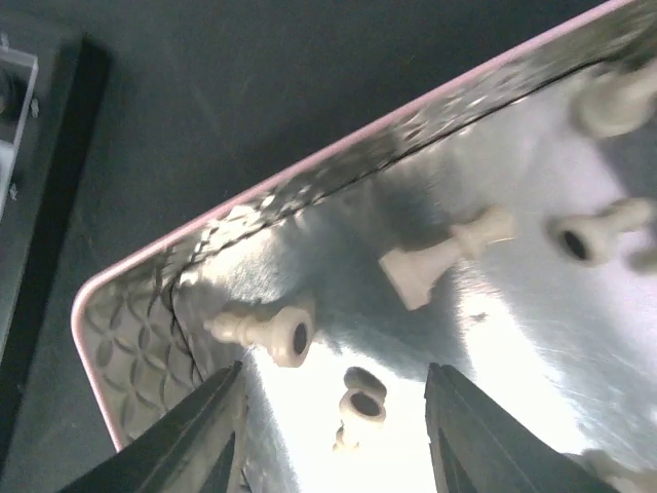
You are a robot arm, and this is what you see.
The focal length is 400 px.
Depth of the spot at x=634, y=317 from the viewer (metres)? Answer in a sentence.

Looking through the camera, the spot at x=634, y=317 is about 0.119m away.

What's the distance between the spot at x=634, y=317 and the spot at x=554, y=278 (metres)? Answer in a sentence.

From the spot at x=634, y=317 to the spot at x=554, y=278 it is 0.025m.

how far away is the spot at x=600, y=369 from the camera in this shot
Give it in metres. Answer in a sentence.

Seen from the camera, the spot at x=600, y=369 lies at a depth of 0.122m.

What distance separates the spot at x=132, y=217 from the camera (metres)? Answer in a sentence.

The camera is separated from the spot at x=132, y=217 by 0.155m.

